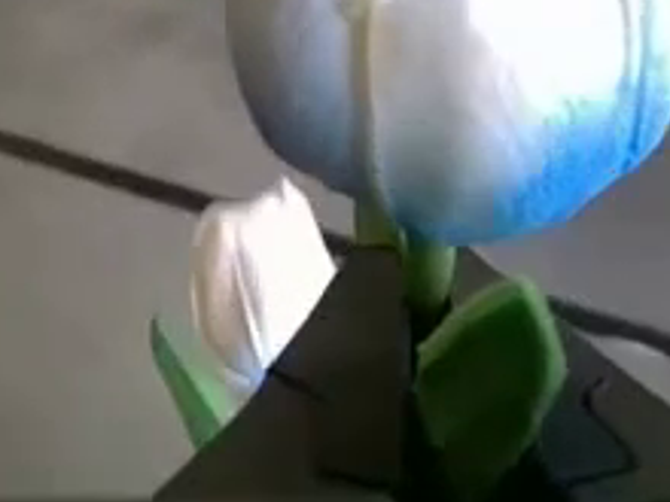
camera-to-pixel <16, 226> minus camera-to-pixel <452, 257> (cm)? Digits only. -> 191
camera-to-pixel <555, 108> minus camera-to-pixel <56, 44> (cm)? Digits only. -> -240
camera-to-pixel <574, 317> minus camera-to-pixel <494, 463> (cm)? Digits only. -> 205
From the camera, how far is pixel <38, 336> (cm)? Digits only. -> 180
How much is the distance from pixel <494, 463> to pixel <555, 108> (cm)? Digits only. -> 3
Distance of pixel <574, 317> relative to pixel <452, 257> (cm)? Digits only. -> 209
